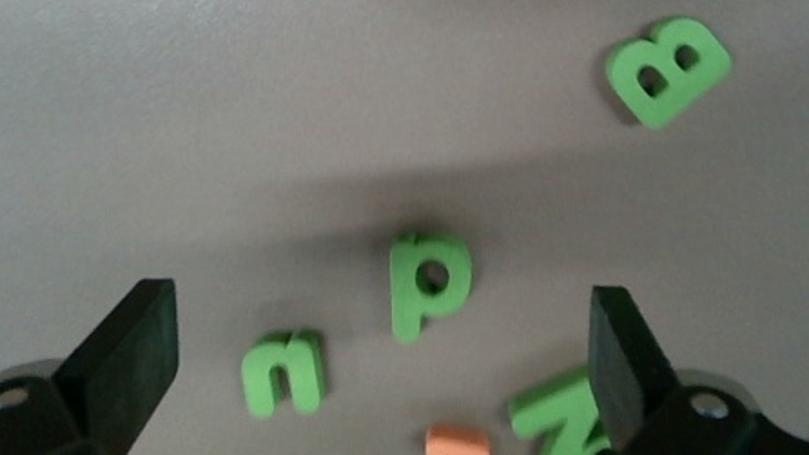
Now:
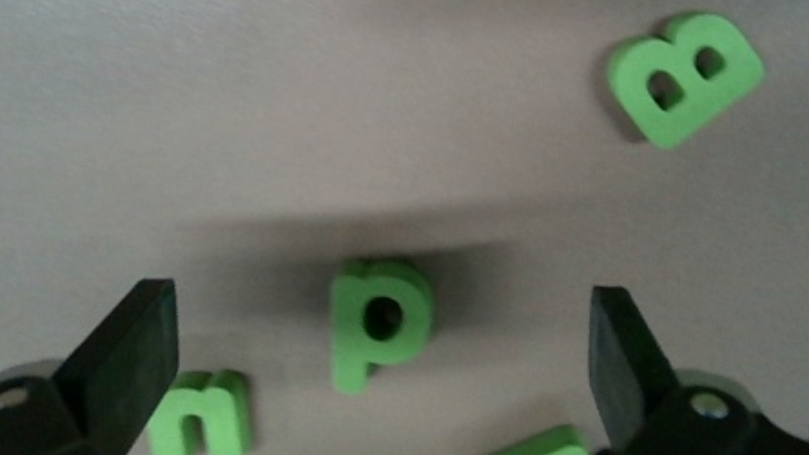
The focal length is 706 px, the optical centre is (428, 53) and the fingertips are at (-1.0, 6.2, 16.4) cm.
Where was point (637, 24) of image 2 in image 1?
[628, 28]
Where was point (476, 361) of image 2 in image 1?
[510, 310]
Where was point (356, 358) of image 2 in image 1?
[411, 312]
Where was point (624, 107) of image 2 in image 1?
[620, 96]
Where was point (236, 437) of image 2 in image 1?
[315, 384]
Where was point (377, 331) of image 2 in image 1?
[428, 289]
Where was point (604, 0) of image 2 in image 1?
[601, 8]
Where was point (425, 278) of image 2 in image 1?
[464, 242]
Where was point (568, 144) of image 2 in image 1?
[575, 127]
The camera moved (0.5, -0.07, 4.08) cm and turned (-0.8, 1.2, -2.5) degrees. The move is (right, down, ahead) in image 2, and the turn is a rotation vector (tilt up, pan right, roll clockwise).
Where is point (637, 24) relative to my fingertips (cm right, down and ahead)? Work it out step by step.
Same point in image 1: (628, 28)
Lens distortion: small
Corrected for the turn = (628, 28) rotated by (0.8, -1.2, 2.5) degrees = (613, 27)
Disparity in x = 613 - 637 = -24 px
Pixels from centre = 613 - 428 = 185 px
Depth = (focal length × move right - pixels from centre × move ahead) / disparity = (706 × 0.5 - 185 × 4.08) / (-24) = (353 - 754.8) / (-24) = -401.8 / (-24) = 16.7 cm
Right of the camera = (x - centre x) × depth / focal length = (637 - 428) × 16.7 / 706 = 4.9 cm
Down from the camera = (y - centre y) × depth / focal length = (24 - 53) × 16.7 / 706 = -0.7 cm
From the fingertips = (right, down, depth) - fingertips = (4.9, -0.7, 16.7) - (-1.0, 6.2, 16.4) = (5.9, -6.9, 0.3) cm
Is that point where the fingertips would close? no
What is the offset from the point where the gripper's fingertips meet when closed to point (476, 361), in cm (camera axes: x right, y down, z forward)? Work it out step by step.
Same point in image 1: (510, 310)
Lens distortion: small
Corrected for the turn = (510, 310) rotated by (0.8, -1.2, 2.5) degrees = (484, 301)
Disparity in y = 301 - 361 = -60 px
Pixels from centre = 301 - 53 = 248 px
Depth = (focal length × move down - pixels from centre × move ahead) / disparity = (706 × (-0.07) - 248 × 4.08) / (-60) = (-49.42 - 1011.84) / (-60) = -1061.26 / (-60) = 17.7 cm
Right of the camera = (x - centre x) × depth / focal length = (476 - 428) × 17.7 / 706 = 1.2 cm
Down from the camera = (y - centre y) × depth / focal length = (361 - 53) × 17.7 / 706 = 7.7 cm
From the fingertips = (right, down, depth) - fingertips = (1.2, 7.7, 17.7) - (-1.0, 6.2, 16.4) = (2.2, 1.5, 1.3) cm
Is that point where the fingertips would close? maybe
